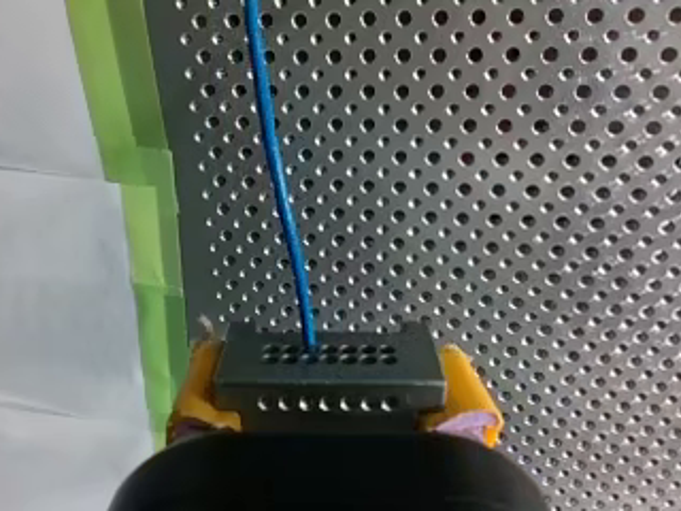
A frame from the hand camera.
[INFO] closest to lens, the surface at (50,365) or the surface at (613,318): surface at (613,318)
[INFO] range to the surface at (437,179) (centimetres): 40.4
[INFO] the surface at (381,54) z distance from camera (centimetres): 37.4
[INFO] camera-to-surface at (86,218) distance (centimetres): 46.3
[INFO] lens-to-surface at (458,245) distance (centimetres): 42.7
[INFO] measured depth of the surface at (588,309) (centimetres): 43.0
